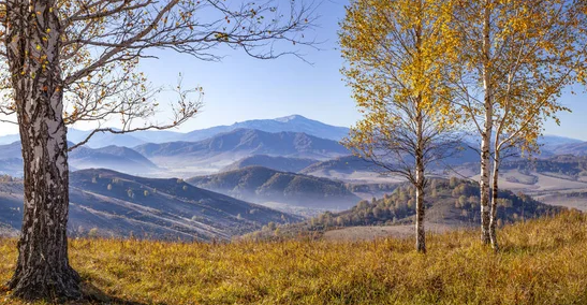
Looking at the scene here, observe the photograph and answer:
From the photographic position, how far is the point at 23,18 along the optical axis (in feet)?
18.3

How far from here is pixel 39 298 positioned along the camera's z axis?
6.15 meters

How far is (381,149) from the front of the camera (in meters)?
12.7

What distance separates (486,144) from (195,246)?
903cm

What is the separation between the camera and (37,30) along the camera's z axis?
6.31 meters

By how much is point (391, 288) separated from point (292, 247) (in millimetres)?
4470

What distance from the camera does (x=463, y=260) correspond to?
8.65 m

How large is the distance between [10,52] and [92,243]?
655cm

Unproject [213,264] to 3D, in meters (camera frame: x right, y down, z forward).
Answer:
(-1.79, 2.49, 8.61)

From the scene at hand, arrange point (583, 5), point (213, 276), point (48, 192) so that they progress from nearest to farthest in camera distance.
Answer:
point (48, 192), point (213, 276), point (583, 5)

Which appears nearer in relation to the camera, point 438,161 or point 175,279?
point 175,279

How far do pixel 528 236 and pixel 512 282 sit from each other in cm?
603

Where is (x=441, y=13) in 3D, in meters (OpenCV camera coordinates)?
(4.38, -4.11, 11.50)

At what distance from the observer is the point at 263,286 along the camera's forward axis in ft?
22.6

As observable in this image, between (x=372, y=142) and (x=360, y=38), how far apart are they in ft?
10.9

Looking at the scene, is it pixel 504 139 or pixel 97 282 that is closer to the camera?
pixel 97 282

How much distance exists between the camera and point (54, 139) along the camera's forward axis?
645cm

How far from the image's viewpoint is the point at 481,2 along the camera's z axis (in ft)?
37.1

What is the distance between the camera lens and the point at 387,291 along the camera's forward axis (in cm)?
668

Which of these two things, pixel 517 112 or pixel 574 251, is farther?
pixel 517 112

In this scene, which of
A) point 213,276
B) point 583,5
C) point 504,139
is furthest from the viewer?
point 504,139

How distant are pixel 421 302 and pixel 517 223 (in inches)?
432

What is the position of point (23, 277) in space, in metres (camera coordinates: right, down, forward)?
(-4.42, 2.05, 6.32)
